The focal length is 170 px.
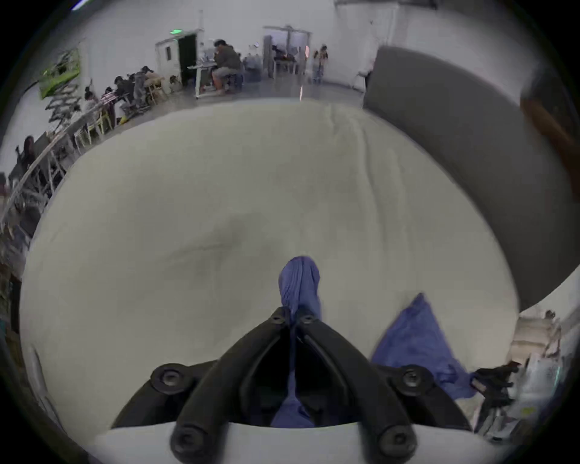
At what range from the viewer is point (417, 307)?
0.684 feet

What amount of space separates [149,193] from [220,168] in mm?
190

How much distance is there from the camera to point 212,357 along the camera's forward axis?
176 millimetres

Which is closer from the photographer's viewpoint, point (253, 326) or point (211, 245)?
point (253, 326)

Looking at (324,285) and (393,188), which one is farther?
(393,188)

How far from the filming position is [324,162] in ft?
1.447

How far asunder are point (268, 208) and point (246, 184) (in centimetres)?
8.3

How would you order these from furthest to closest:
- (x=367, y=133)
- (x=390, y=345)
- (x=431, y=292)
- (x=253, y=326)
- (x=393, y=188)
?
1. (x=367, y=133)
2. (x=393, y=188)
3. (x=431, y=292)
4. (x=253, y=326)
5. (x=390, y=345)

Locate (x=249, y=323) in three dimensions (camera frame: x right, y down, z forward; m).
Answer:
(-0.056, 0.125, 0.212)

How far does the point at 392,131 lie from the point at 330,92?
4698mm

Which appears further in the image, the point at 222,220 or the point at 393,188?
the point at 393,188

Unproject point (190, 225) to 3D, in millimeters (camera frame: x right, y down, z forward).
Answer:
(-185, -14, 285)

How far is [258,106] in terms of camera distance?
27.74 inches

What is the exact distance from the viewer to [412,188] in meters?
0.442

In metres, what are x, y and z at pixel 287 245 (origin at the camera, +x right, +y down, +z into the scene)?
(-0.005, 0.021, 0.286)

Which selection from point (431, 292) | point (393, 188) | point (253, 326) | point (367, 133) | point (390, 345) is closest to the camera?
point (390, 345)

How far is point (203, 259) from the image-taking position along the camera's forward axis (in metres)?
0.253

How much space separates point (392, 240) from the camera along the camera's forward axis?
1.039ft

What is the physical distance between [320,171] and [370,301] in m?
0.319

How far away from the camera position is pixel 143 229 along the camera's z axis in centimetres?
26.5

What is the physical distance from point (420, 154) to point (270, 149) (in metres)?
0.760

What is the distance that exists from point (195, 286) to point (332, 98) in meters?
4.807

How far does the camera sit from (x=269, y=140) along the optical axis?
0.481 metres
